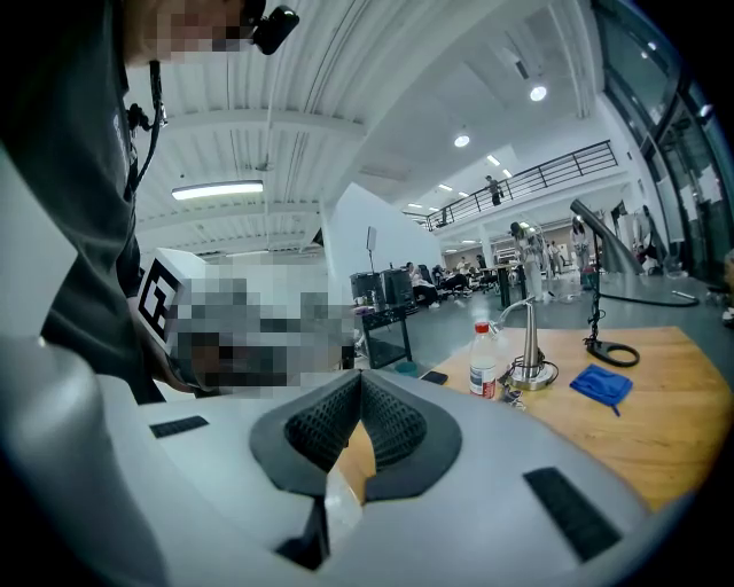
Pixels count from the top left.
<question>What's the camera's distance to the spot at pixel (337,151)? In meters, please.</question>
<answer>1.942 meters from the camera.</answer>
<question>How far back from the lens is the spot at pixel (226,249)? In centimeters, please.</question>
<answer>I'd say 371.1 centimeters.</answer>
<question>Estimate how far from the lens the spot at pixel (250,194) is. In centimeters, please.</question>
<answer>Close to 237.3 centimeters.</answer>
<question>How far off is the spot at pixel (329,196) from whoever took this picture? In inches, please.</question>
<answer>105.6 inches or so.</answer>
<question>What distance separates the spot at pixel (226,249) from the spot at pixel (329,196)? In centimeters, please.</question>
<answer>320.6 centimeters or so.</answer>
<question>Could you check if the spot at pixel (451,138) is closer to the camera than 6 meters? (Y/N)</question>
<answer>Y.</answer>
